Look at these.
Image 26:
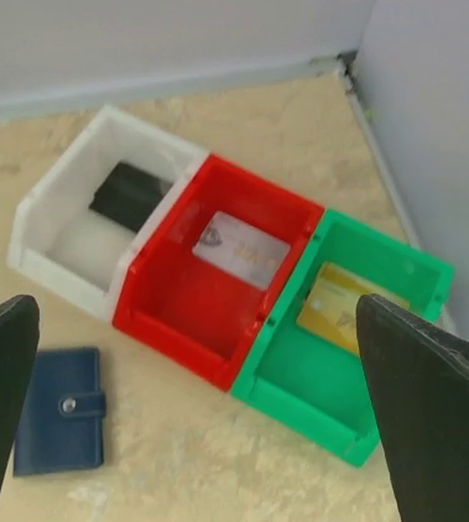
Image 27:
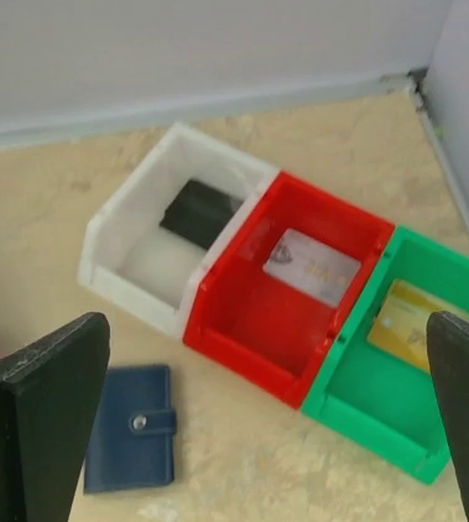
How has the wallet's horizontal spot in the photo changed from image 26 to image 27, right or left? right
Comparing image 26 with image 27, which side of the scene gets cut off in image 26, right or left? left
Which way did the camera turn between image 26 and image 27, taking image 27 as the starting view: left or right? right
